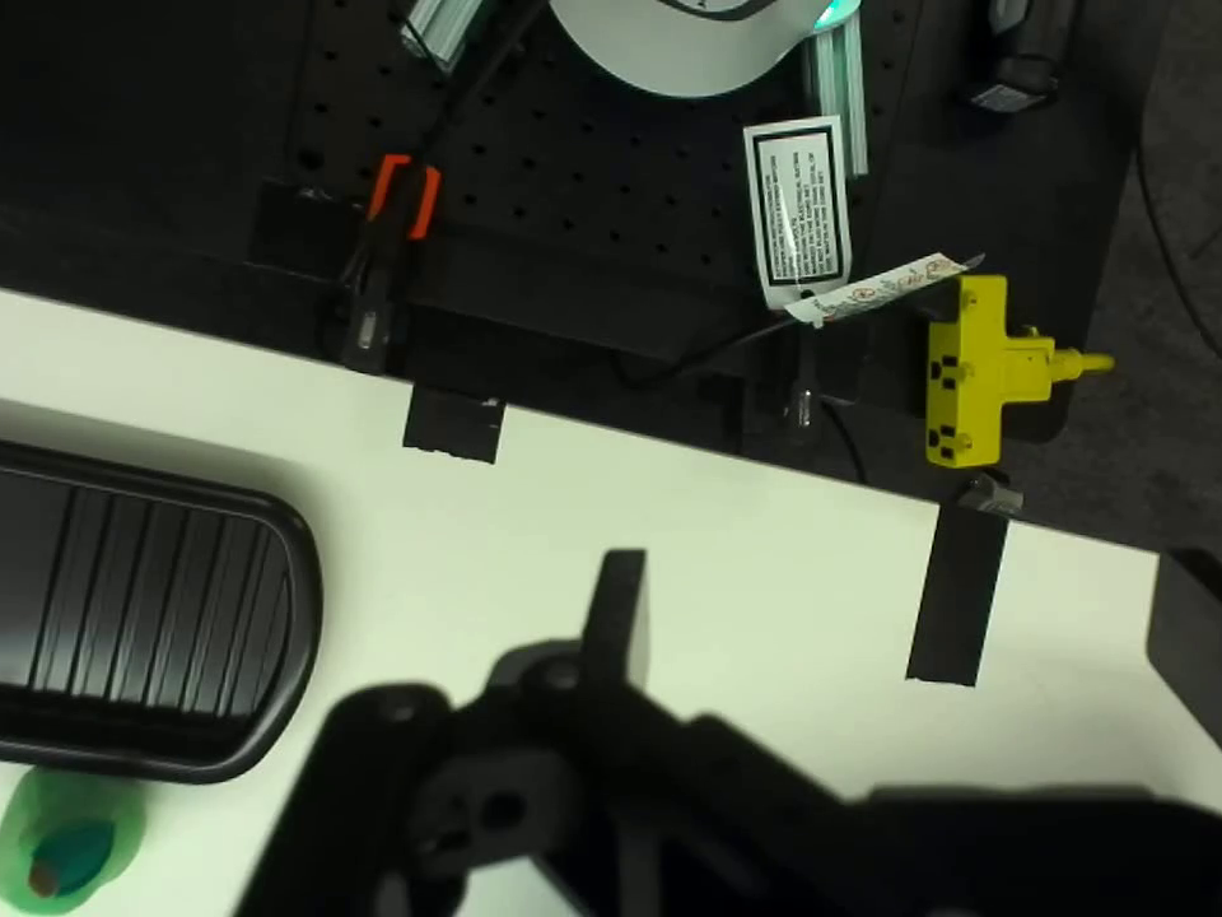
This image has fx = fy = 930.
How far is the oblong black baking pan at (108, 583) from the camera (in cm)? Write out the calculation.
Physical size ≈ 15.4 cm
Opposite edges: (78, 768), (116, 465)
Size in the image = sqrt((116 - 78)^2 + (768 - 465)^2) = 305 px
Depth = focal length * physical size / size in the image = 930 * 15.4 / 305 = 47.0 cm
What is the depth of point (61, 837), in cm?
42.6
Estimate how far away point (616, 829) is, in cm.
9.8
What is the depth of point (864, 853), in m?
0.078
